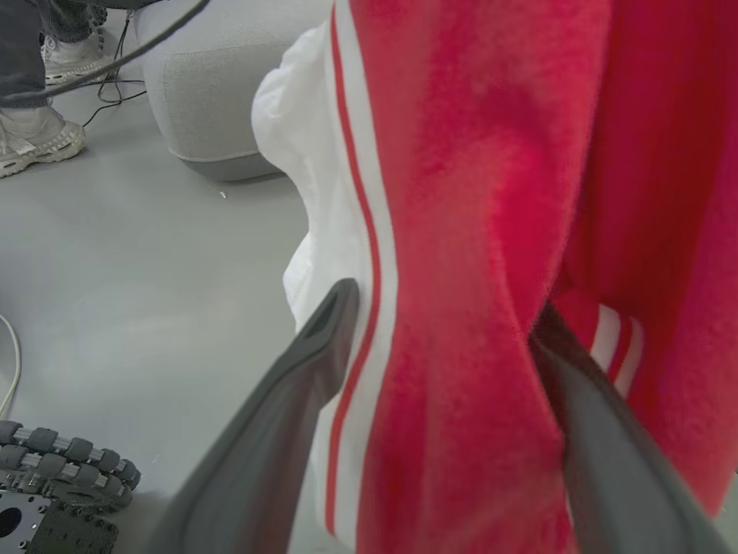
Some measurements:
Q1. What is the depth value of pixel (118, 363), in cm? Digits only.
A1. 43.7

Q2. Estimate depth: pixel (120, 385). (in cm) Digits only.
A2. 42.2

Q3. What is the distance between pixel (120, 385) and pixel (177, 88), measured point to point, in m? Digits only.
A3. 0.357

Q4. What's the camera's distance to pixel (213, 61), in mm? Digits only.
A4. 488

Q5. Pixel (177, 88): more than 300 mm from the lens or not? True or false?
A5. True

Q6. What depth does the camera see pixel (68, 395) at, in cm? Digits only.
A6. 42.1

